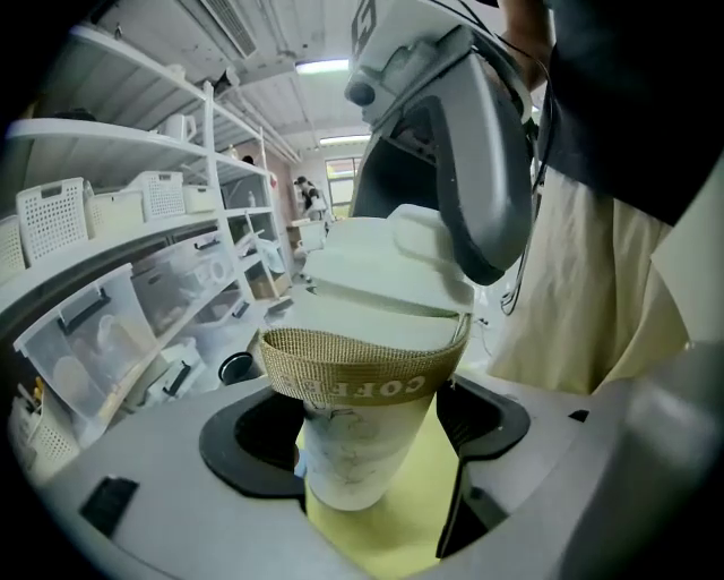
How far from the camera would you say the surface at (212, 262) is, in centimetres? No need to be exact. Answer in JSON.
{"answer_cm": 75}

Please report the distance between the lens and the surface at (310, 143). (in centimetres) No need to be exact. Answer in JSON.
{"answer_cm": 352}

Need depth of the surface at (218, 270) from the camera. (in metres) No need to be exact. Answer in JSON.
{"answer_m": 0.81}

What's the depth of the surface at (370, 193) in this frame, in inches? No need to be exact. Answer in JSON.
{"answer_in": 5}

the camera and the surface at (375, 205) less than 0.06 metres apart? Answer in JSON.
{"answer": false}

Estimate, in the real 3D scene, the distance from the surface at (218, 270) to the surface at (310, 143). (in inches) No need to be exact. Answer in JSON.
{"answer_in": 180}

